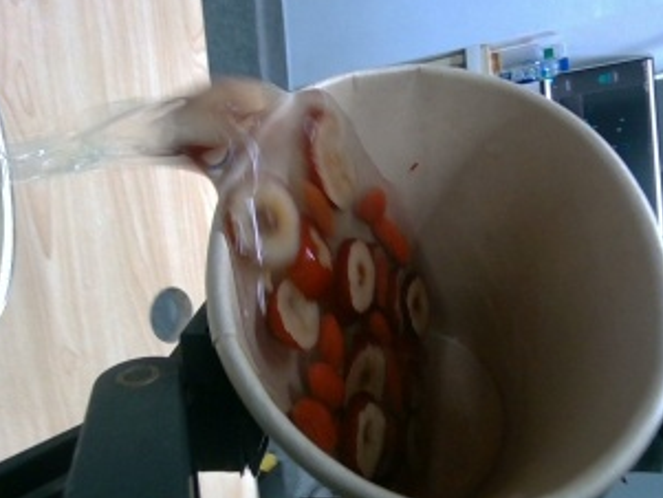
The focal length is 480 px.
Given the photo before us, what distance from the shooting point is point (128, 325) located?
0.40 m

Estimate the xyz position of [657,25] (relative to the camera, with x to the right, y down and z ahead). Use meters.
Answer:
(0.925, -0.636, 1.277)

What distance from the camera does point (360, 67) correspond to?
1513 millimetres

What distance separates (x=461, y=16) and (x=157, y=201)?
1226 mm

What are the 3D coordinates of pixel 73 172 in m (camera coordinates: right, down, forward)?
(-0.188, -0.056, 0.368)

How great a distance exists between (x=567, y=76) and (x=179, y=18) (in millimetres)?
1512

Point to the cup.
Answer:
(545, 263)

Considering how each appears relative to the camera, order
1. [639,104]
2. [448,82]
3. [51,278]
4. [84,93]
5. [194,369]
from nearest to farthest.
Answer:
1. [194,369]
2. [448,82]
3. [51,278]
4. [84,93]
5. [639,104]

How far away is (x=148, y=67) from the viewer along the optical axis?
43.7 cm

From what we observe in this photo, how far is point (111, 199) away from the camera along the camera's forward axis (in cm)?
39.4

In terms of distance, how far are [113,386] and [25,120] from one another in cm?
33.7

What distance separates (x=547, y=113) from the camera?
10.5 cm

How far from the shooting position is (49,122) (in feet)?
1.17

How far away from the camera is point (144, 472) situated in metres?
0.06

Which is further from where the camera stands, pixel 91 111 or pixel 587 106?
pixel 587 106

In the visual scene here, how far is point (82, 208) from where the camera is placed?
14.67 inches

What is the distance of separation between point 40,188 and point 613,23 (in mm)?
1451

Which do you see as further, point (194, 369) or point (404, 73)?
point (404, 73)
